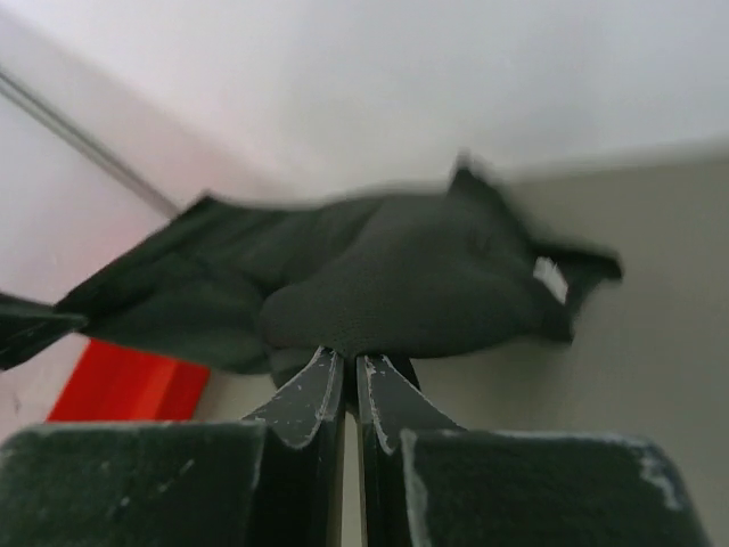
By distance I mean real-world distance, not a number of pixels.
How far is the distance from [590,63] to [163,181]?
80.7cm

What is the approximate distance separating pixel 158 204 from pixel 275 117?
449mm

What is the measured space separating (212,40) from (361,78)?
0.650ft

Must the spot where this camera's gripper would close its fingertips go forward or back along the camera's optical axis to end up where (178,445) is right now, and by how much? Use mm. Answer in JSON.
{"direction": "back", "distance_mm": 116}

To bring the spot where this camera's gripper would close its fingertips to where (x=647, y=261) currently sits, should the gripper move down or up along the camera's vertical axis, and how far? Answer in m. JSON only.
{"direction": "up", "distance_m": 0.037}

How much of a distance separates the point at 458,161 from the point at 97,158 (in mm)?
696

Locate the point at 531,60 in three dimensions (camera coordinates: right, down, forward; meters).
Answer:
(0.181, -0.235, 0.480)

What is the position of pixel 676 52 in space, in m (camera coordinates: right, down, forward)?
(0.306, -0.220, 0.433)

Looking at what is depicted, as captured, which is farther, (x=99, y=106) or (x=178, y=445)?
(x=99, y=106)

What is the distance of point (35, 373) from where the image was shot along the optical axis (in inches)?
31.33

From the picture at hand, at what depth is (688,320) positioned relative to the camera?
1.395 feet

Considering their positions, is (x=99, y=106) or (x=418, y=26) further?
(x=99, y=106)

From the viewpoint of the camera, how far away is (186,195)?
95.5 cm

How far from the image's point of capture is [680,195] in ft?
1.599

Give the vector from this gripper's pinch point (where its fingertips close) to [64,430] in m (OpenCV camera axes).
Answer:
(-0.019, -0.009, -0.116)

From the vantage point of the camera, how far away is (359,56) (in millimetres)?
532

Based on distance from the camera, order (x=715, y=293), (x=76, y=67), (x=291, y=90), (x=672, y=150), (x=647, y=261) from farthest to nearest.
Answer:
(x=76, y=67) → (x=291, y=90) → (x=672, y=150) → (x=647, y=261) → (x=715, y=293)

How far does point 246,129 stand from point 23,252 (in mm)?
462

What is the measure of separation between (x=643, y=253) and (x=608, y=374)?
141mm

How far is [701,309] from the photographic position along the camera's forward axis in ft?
1.395

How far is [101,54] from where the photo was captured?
0.638m

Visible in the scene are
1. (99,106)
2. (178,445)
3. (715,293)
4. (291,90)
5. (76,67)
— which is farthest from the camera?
(99,106)

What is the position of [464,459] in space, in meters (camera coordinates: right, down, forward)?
(0.007, 0.013, 0.032)

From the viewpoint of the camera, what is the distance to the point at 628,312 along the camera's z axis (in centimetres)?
45.6

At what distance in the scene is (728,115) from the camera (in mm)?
476

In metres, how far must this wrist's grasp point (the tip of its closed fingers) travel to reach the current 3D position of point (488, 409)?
0.378
